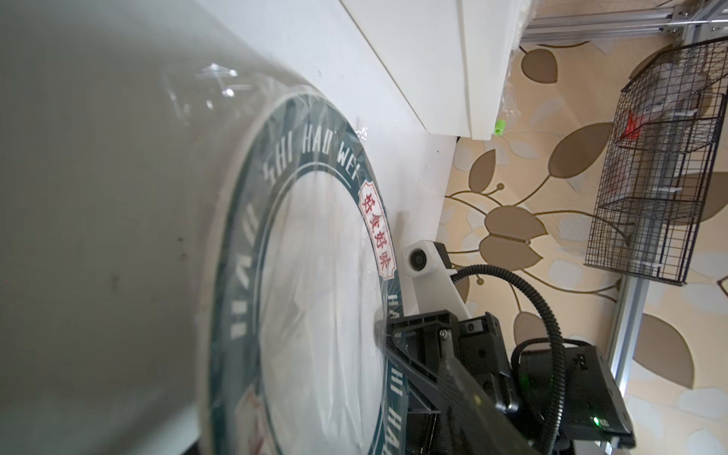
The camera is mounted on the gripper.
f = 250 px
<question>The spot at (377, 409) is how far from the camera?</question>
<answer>I'd say 6.4 inches.</answer>
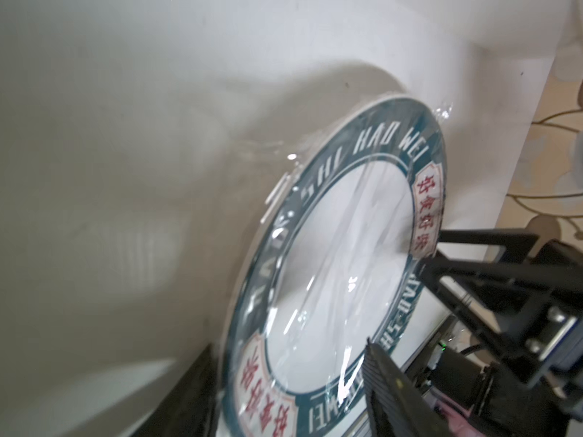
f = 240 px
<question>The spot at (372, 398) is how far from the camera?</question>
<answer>I'd say 3.3 inches.</answer>
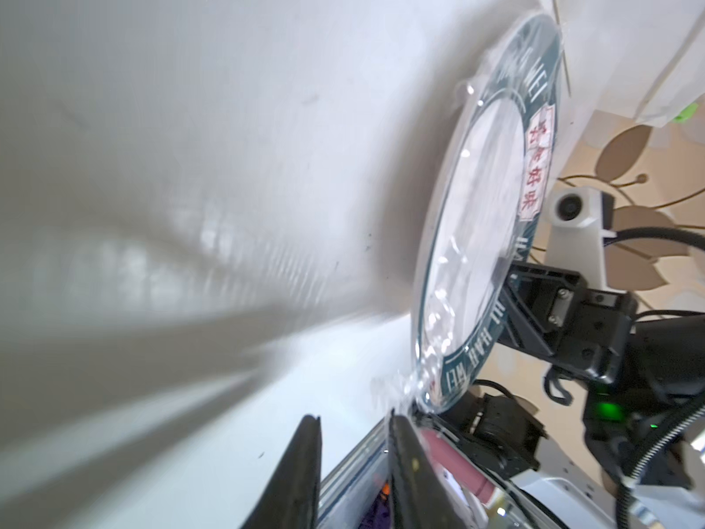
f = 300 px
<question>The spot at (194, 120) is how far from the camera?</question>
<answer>I'd say 1.6 inches.</answer>
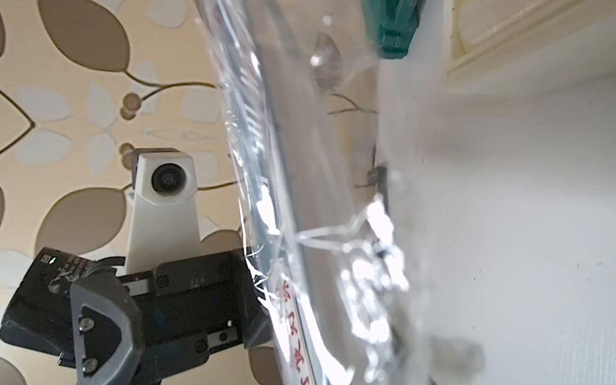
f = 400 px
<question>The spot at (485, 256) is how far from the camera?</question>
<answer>I'd say 12.9 inches.</answer>
